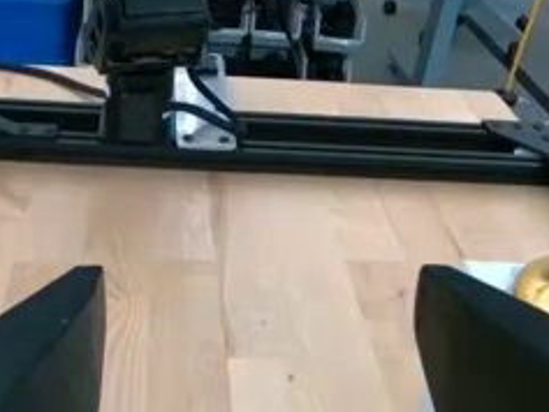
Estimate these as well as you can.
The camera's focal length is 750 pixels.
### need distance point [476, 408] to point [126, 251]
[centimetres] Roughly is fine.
Approx. 45 cm.

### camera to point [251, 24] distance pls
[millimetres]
Approx. 2271 mm.

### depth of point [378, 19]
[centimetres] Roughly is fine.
Approx. 340 cm.

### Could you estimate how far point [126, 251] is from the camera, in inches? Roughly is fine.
Approx. 21 in.

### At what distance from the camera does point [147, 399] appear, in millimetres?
Approx. 424 mm.

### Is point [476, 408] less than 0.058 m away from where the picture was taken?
No.

